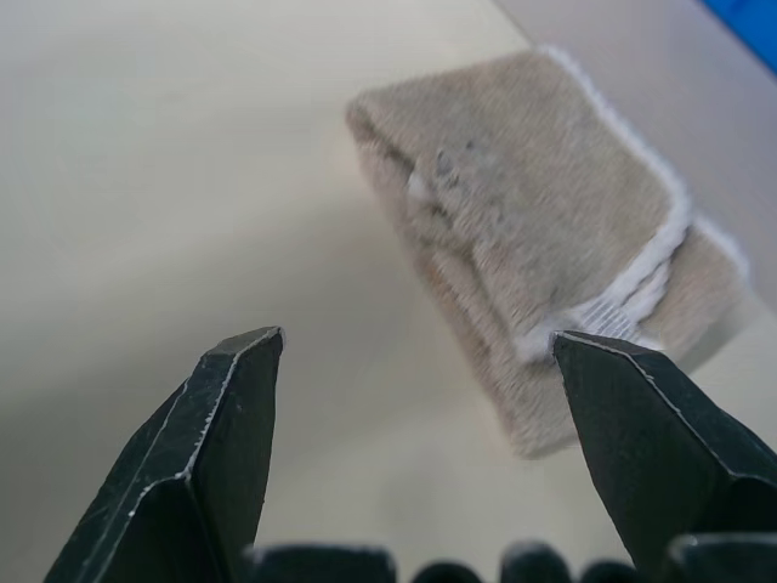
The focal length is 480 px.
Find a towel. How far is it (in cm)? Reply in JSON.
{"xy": [540, 221], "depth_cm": 19.1}
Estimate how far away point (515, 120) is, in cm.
21.3
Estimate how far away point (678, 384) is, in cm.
6.9
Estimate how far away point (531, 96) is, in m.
0.22
